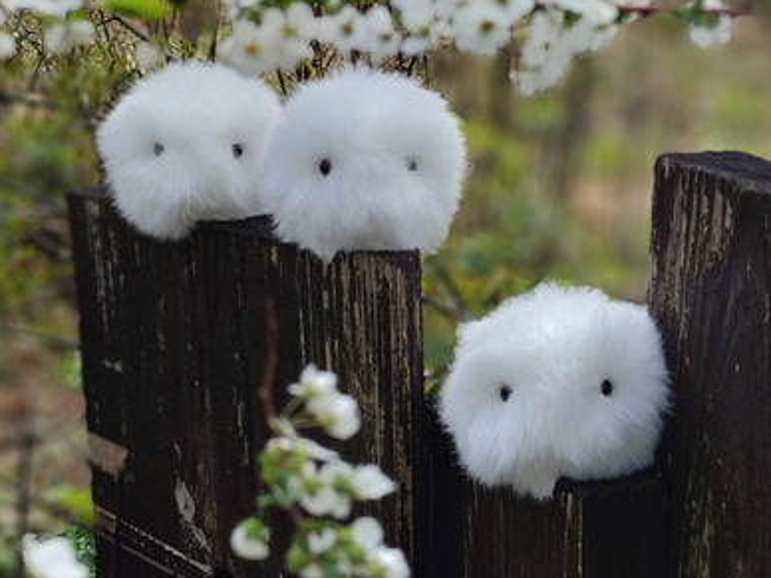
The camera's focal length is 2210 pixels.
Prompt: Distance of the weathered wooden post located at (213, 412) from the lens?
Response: Roughly 20.3 inches.

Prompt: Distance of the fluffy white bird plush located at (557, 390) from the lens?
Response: Roughly 17.6 inches.

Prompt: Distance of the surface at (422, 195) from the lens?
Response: Roughly 19.1 inches.

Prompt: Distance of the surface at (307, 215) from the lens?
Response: Roughly 18.8 inches.

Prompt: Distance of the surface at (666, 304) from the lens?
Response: Roughly 18.5 inches.

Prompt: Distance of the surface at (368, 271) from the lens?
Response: Roughly 18.8 inches.

